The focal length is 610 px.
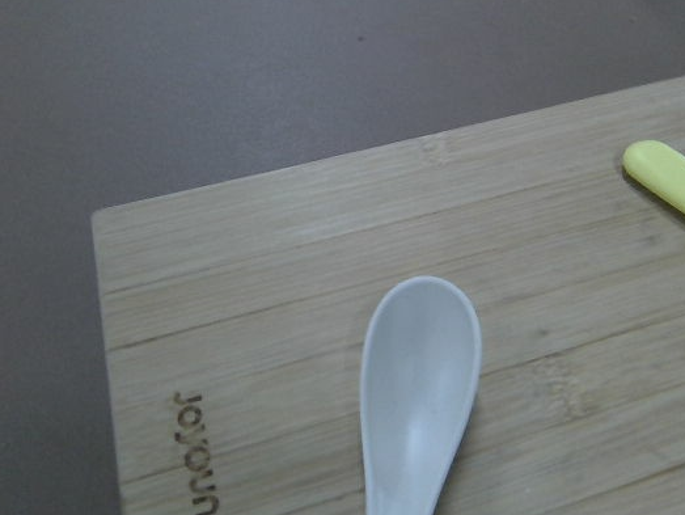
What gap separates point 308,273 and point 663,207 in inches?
5.63

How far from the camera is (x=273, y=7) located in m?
0.334

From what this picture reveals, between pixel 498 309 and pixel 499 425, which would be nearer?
pixel 499 425

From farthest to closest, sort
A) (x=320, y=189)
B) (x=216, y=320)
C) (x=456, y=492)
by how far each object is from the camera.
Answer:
1. (x=320, y=189)
2. (x=216, y=320)
3. (x=456, y=492)

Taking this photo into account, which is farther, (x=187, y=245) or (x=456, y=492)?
(x=187, y=245)

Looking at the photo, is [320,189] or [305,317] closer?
[305,317]

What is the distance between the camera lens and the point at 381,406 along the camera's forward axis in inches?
7.32

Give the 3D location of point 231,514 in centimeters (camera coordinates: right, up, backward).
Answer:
(-3.3, -7.5, -17.8)

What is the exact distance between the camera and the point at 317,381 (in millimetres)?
200

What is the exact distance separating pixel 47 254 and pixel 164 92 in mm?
101

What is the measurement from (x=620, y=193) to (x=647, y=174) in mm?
12

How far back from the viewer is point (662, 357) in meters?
0.208

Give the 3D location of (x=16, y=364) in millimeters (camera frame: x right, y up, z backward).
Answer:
(-117, -39, -217)

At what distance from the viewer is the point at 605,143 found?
26.0 centimetres

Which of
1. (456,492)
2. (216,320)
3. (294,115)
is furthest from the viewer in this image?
(294,115)

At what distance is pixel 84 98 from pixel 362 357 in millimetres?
192

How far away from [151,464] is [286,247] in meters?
0.088

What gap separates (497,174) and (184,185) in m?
0.134

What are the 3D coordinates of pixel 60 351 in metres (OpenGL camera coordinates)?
(-0.102, -0.034, -0.220)

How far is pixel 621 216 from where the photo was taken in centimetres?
23.9

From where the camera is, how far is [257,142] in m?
0.279

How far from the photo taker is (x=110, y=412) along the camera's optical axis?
0.681ft

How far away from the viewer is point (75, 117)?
28.5 cm
